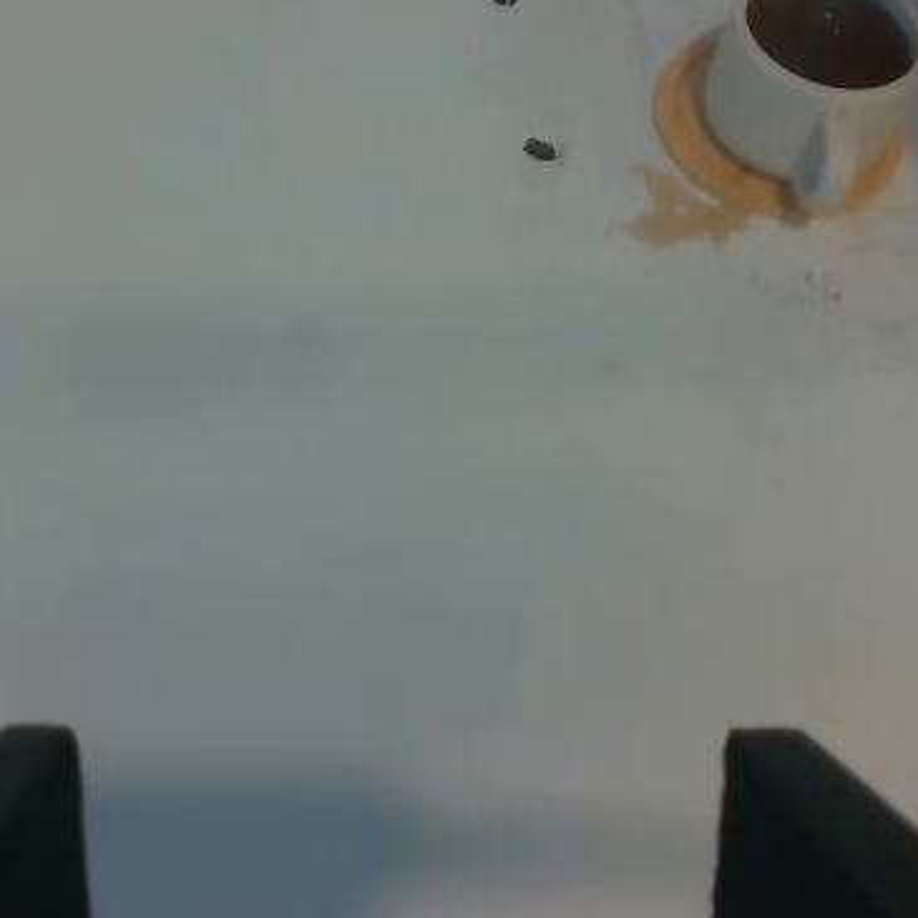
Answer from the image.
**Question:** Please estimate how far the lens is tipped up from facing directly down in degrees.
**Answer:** 32 degrees

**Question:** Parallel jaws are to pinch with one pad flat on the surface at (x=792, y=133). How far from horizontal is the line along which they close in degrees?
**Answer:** 3 degrees

